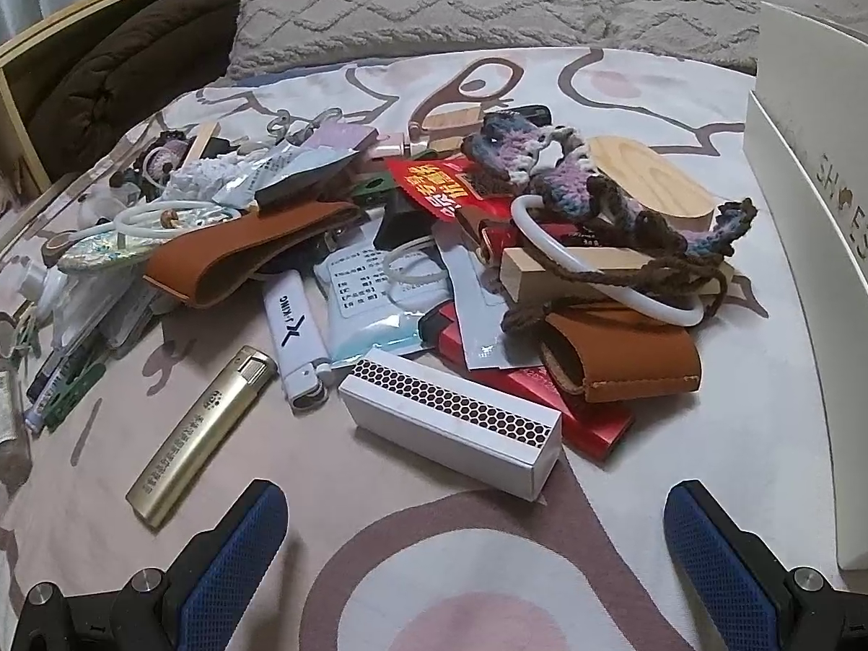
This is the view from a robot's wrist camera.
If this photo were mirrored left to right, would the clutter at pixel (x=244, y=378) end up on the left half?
no
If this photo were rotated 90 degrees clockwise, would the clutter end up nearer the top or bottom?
top
